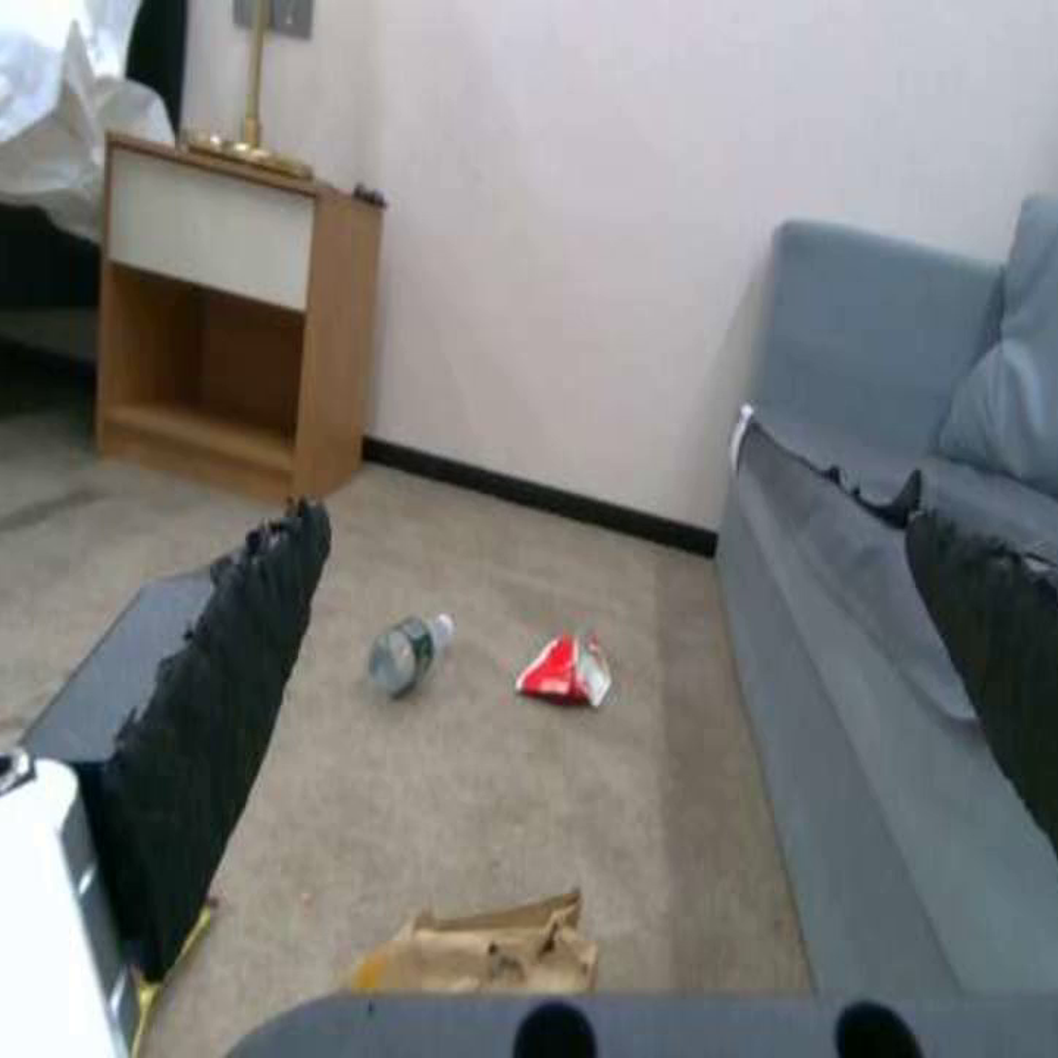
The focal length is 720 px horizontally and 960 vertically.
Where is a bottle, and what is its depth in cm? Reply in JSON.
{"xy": [403, 653], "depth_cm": 85.6}
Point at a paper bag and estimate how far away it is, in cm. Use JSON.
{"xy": [481, 951], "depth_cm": 51.0}
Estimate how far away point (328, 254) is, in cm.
129.1
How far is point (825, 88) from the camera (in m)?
1.48
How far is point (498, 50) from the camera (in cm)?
153.8
